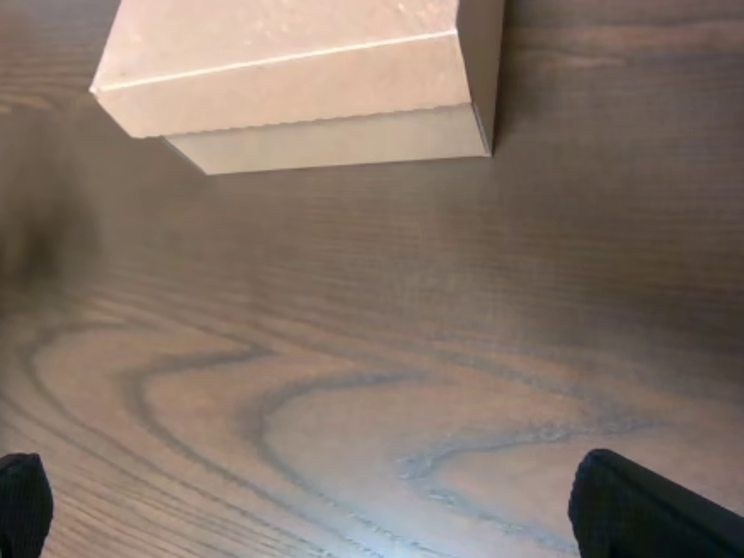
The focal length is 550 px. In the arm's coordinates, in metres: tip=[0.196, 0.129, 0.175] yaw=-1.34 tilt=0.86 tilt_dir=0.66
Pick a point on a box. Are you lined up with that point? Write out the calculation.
Box: pixel (280, 77)
Where the gripper would land if lowered straight down: (485, 491)
Gap right in the picture ≈ -0.059 m
Gap up in the picture ≈ 0.179 m
Picture right, in the arm's axes = (cos(yaw), sin(yaw)) = (cos(-1.34), sin(-1.34)) = (0.229, -0.973)
Picture up, in the arm's axes = (-sin(yaw), cos(yaw)) = (0.973, 0.229)
Move = gap right × picture right + gap up × picture up = -0.059 × (0.229, -0.973) + 0.179 × (0.973, 0.229) = (0.161, 0.098) m
Target = tip + move = (0.196, 0.129) + (0.161, 0.098) = (0.357, 0.227) m
Length of the move = √(0.161² + 0.098²) = 0.188 m
Lined up (within 0.02 m)? 0.188 ≥ 0.02, so no
